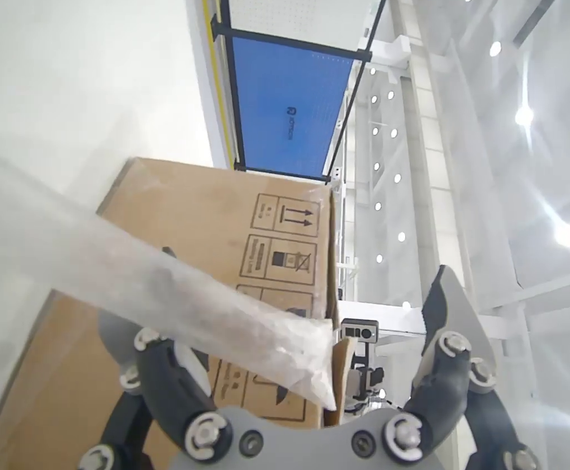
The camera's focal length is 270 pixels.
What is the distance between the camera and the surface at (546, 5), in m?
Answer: 3.221 metres
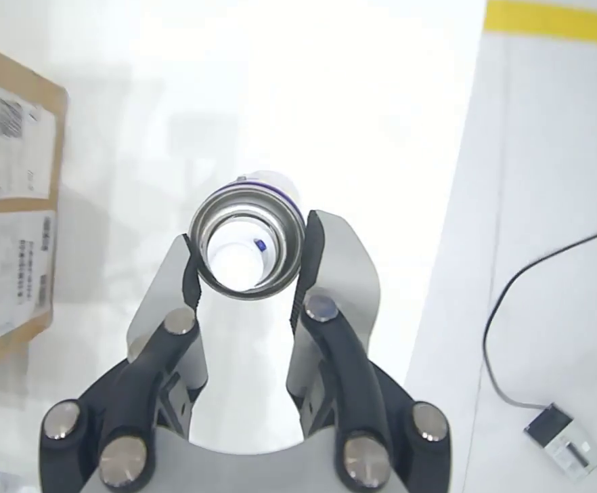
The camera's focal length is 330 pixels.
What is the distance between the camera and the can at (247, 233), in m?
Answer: 0.104 metres
